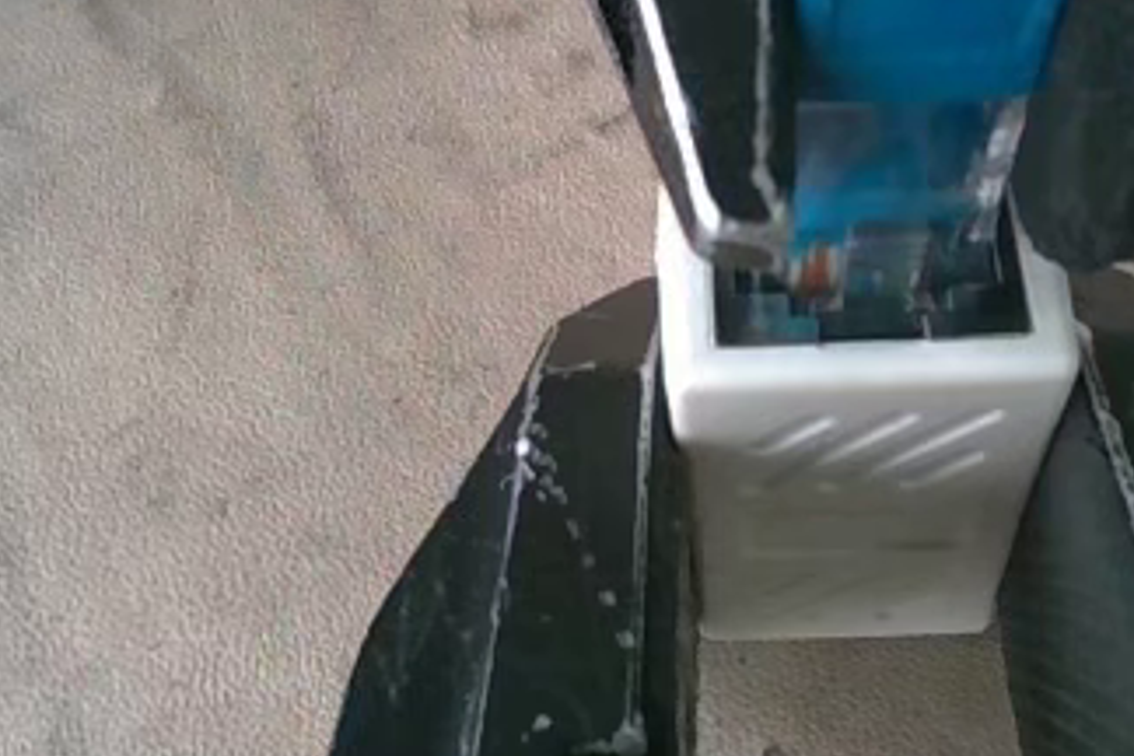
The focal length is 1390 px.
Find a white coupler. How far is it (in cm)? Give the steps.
Location: (852, 456)
Edge pixels: (670, 416), (1055, 416)
Span in the image = 1055 - 670 = 385 px
True span: about 2.3 cm
Distance = focal length * true span / span in the image = 1390 * 2.3 / 385 = 8.3 cm
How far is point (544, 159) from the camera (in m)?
0.11
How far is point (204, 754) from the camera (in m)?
0.09
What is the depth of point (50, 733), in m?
0.09
